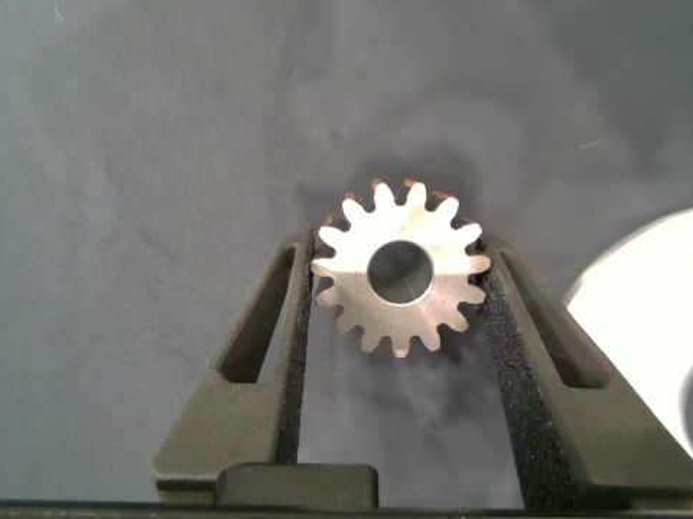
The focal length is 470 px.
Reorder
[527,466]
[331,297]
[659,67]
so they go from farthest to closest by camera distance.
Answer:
[659,67] > [331,297] > [527,466]

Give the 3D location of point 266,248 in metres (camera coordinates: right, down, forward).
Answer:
(-0.028, -0.004, 0.163)

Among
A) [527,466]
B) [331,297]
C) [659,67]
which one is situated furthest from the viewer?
[659,67]

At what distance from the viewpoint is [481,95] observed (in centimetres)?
15.4

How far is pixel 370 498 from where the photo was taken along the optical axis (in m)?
0.06

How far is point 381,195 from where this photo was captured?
0.11 m

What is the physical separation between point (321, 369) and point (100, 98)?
12.1 cm

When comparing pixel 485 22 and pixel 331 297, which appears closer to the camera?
pixel 331 297

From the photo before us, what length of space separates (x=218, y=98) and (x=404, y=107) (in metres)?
0.06

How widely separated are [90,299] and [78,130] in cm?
5.9

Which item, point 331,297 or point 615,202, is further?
point 615,202

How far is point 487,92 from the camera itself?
153mm

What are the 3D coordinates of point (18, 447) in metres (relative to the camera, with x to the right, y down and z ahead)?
(-0.124, 0.071, 0.178)

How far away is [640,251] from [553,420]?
107 mm

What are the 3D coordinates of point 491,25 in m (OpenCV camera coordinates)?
(0.047, -0.077, 0.151)

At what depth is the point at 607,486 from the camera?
0.06 metres

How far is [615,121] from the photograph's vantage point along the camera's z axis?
0.15 m

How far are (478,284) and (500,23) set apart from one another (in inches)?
3.50

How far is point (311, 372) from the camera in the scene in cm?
16.8

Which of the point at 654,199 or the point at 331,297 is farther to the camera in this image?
the point at 654,199

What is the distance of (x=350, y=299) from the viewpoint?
121mm

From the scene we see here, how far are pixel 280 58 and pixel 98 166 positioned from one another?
7.3 centimetres

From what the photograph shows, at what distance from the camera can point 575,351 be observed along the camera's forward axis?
0.09 m
